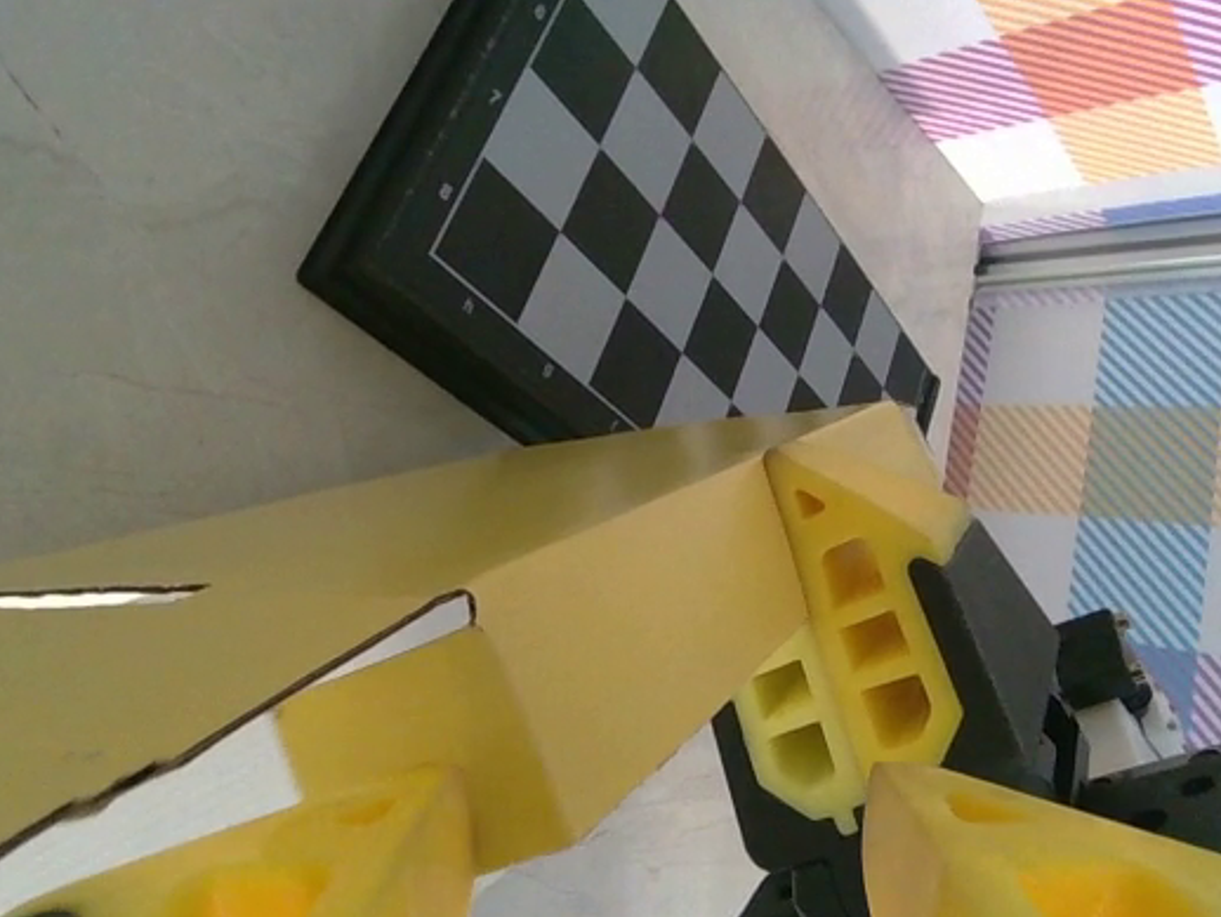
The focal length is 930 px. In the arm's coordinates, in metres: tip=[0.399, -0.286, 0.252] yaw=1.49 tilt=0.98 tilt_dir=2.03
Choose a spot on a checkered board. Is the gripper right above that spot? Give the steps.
Checkered board: at (571, 229)
Going straight down, the gripper lands at: (598, 792)
Offset right in the picture ≈ 0.172 m (measured parallel to the ground, though from here the point appears left of the landing spot)
Offset up in the picture ≈ 0.115 m
Picture right, in the arm's axes = (cos(yaw), sin(yaw)) = (cos(1.49), sin(1.49)) = (0.081, 0.997)
Picture up, in the arm's axes = (-sin(yaw), cos(yaw)) = (-0.997, 0.081)
Move = offset right × picture right + offset up × picture up = 0.172 × (0.081, 0.997) + 0.115 × (-0.997, 0.081) = (-0.101, 0.181) m
Target = tip + move = (0.399, -0.286) + (-0.101, 0.181) = (0.298, -0.105) m
Distance to move = √((-0.101)² + 0.181²) = 0.207 m
Lined up (within 0.02 m)? 0.207 ≥ 0.02, so no
